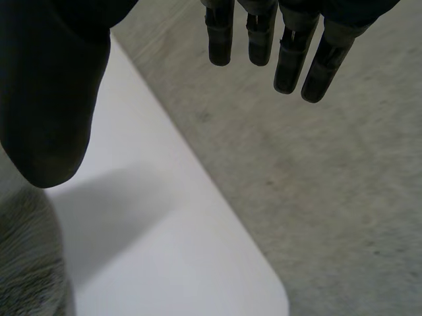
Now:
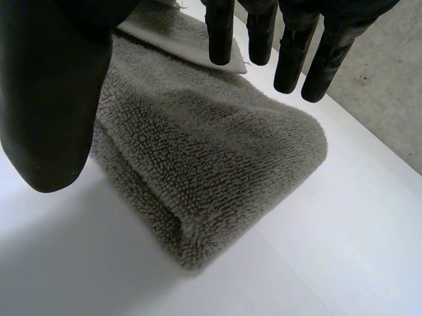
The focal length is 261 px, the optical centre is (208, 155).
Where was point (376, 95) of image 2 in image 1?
[274, 117]
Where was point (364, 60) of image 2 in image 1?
[263, 80]
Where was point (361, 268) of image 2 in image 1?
out of view
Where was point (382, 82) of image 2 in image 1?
[278, 104]
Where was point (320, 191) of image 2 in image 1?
[167, 234]
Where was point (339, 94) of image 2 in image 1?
[242, 113]
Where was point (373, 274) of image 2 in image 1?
out of view
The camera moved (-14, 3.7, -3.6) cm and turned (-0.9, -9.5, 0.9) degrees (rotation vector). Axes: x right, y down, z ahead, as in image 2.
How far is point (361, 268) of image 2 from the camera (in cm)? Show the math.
Same point in image 1: out of view, so can't triangulate
Depth by eye ≈ 27.5 cm
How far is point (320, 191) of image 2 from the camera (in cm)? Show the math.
Same point in image 1: (167, 234)
Lens distortion: small
Corrected for the turn = (167, 234) rotated by (0.9, 9.5, -0.9) degrees = (212, 229)
Parallax in x = 212 - 320 = -108 px
Pixels from centre = 212 - 208 = 4 px
Depth = (focal length × move right - pixels from centre × move ahead) / parallax = (261 × (-14) - 4 × (-3.6)) / (-108) = (-3654 - (-14.4)) / (-108) = -3639.6 / (-108) = 33.7 cm
